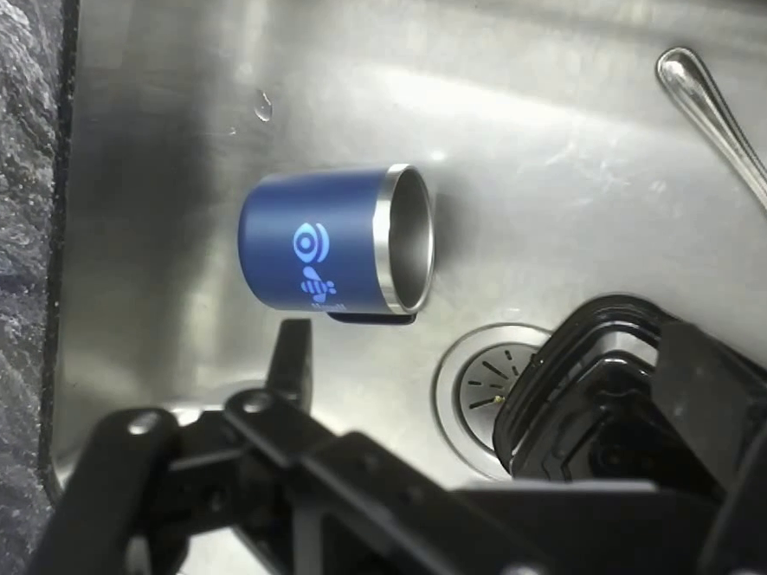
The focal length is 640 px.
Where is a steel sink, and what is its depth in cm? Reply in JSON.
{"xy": [553, 167], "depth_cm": 39.4}
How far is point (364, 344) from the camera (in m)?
0.480
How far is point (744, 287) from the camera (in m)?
0.361
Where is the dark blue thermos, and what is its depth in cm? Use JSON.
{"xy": [337, 242], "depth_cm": 37.6}
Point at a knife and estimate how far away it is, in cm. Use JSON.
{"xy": [748, 154], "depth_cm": 34.4}
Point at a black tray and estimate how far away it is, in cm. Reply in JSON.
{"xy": [596, 423], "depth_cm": 36.9}
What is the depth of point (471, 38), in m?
0.399
